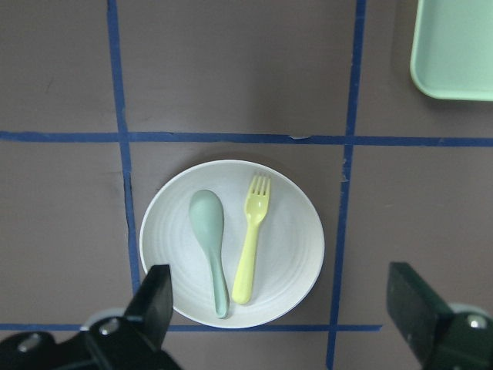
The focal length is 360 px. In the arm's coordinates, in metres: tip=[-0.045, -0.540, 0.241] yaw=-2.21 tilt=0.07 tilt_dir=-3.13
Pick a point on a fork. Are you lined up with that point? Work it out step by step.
Fork: pixel (259, 190)
Going straight down, the gripper lands at: (259, 167)
Gap right in the image: about -0.001 m
Gap up in the image: about -0.029 m
Image right, in the arm's axes = (cos(yaw), sin(yaw)) = (cos(-2.21), sin(-2.21)) = (-0.597, -0.803)
Image up, in the arm's axes = (-sin(yaw), cos(yaw)) = (0.803, -0.597)
Move = gap right * image right + gap up * image up = -0.001 * (-0.597, -0.803) + (-0.029) * (0.803, -0.597) = (-0.023, 0.018) m
New position = tip + move = (-0.045, -0.540) + (-0.023, 0.018) = (-0.068, -0.522) m
Distance to move = sqrt((-0.023)^2 + 0.018^2) = 0.029 m
Lined up (within 0.02 m)? 0.029 >= 0.02, so no
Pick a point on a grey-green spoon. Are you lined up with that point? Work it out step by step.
Grey-green spoon: pixel (206, 213)
Going straight down, the gripper lands at: (259, 167)
Gap right in the image: about -0.058 m
Gap up in the image: about -0.051 m
Image right, in the arm's axes = (cos(yaw), sin(yaw)) = (cos(-2.21), sin(-2.21)) = (-0.597, -0.803)
Image up, in the arm's axes = (-sin(yaw), cos(yaw)) = (0.803, -0.597)
Move = gap right * image right + gap up * image up = -0.058 * (-0.597, -0.803) + (-0.051) * (0.803, -0.597) = (-0.006, 0.077) m
New position = tip + move = (-0.045, -0.540) + (-0.006, 0.077) = (-0.051, -0.463) m
Distance to move = sqrt((-0.006)^2 + 0.077^2) = 0.077 m
Lined up (within 0.02 m)? 0.077 >= 0.02, so no
